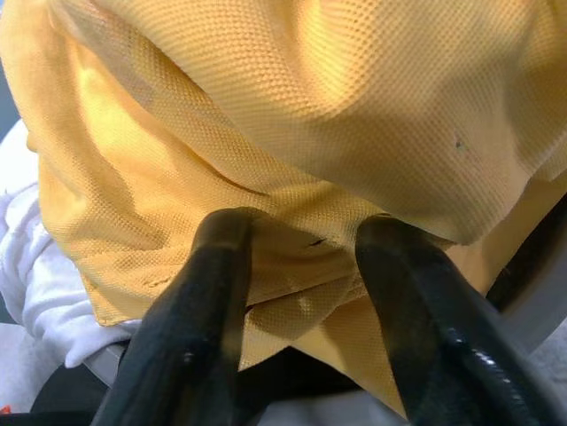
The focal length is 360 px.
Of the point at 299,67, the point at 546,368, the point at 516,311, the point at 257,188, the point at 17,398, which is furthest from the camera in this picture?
the point at 17,398

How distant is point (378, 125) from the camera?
0.197 feet

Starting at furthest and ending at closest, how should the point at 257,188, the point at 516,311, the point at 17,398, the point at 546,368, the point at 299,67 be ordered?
the point at 17,398 > the point at 546,368 > the point at 516,311 > the point at 257,188 > the point at 299,67

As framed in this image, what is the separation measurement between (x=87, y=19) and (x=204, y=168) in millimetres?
45

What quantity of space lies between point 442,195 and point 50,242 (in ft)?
0.64

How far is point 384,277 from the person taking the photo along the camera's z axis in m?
0.08

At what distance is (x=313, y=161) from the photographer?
0.218 ft

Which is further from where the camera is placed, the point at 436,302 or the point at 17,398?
the point at 17,398

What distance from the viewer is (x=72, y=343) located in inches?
6.38

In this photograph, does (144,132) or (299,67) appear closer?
(299,67)

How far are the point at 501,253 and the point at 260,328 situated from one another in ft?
0.32

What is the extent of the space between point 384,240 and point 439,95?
34mm

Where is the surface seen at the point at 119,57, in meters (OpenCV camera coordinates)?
(-0.032, -0.030, 0.068)

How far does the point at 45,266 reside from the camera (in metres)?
0.18

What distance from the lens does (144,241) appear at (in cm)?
11.2

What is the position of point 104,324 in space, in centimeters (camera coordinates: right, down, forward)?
(-7.7, 4.7, 15.1)

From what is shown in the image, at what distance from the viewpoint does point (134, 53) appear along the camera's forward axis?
0.218 ft

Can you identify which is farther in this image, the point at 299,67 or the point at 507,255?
the point at 507,255

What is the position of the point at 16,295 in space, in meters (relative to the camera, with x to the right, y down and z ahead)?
(-0.158, 0.048, 0.210)

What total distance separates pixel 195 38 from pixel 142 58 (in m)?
0.01

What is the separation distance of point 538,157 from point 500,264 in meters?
0.07

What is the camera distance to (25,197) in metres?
0.19

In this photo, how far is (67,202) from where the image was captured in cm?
11.4
